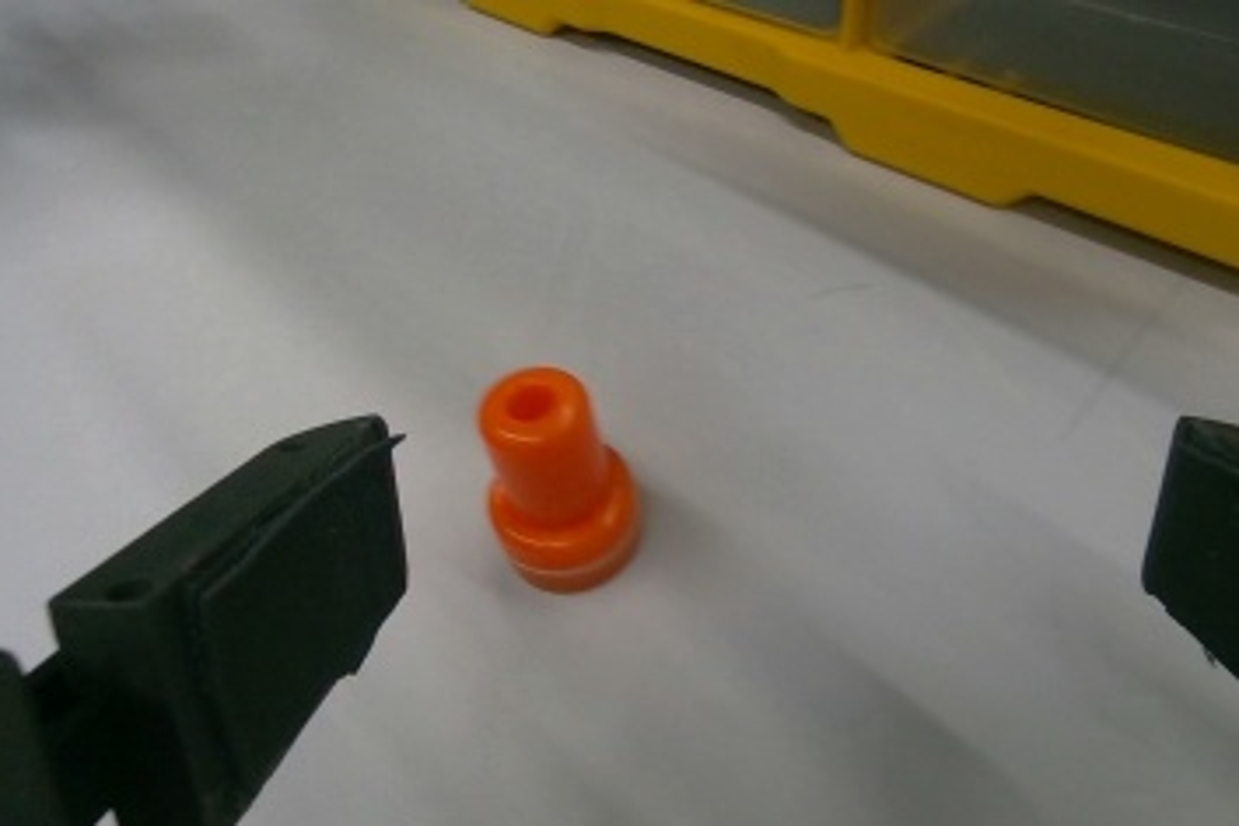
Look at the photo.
(1) Does a 4 centimetres opening suffice to grasp the orange plug across its width?
Solution: Yep
(2) How far is the orange plug from me, looking through this camera (centimetres)?
Solution: 12.3 centimetres
